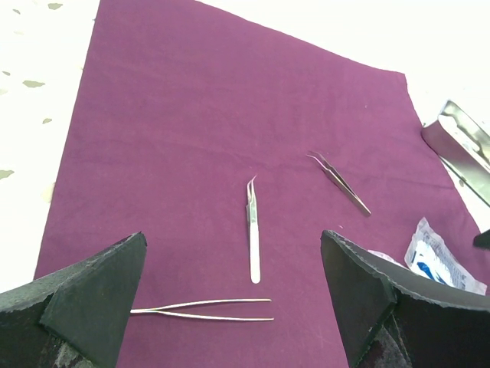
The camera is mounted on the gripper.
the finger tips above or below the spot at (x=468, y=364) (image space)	above
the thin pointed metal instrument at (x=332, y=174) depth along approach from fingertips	20.0cm
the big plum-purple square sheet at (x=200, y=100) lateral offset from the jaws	5.3cm left
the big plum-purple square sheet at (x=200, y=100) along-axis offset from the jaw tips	25.2cm
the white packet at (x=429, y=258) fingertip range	35.6cm
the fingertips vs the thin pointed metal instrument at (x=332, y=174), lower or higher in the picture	lower
